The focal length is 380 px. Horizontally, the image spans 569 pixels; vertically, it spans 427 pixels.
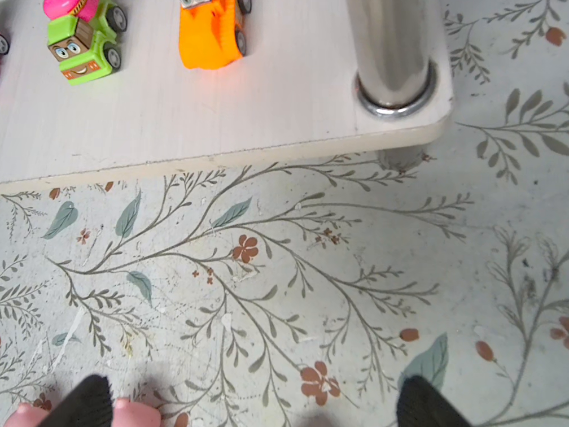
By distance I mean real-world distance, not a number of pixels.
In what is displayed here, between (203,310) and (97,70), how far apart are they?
137 millimetres

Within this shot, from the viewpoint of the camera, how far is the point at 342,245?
0.683ft

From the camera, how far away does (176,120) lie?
6.97 inches

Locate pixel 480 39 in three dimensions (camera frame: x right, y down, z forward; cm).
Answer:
(10.6, -9.0, 21.0)

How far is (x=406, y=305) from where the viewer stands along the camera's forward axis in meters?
0.193

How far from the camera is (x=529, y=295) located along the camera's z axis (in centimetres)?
18.0

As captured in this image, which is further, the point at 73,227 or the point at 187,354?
the point at 73,227

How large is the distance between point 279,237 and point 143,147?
88 mm

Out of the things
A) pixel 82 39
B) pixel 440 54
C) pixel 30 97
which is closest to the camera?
pixel 440 54

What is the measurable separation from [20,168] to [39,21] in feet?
0.322

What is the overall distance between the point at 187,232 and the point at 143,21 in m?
0.119

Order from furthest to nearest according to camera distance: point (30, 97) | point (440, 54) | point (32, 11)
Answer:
1. point (32, 11)
2. point (30, 97)
3. point (440, 54)

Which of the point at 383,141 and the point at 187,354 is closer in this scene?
the point at 383,141

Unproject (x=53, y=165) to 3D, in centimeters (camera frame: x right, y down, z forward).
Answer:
(-12.6, -2.5, 19.5)

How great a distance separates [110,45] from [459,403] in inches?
9.22

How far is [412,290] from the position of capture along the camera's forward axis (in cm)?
19.4

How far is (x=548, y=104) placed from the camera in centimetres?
19.4

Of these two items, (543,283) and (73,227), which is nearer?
(543,283)

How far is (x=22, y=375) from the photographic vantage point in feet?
0.820

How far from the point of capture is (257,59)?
171mm

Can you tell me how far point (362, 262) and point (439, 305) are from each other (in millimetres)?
39

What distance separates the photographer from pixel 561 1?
7.96 inches

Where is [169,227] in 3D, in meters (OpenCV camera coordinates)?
(-0.075, 0.008, 0.242)
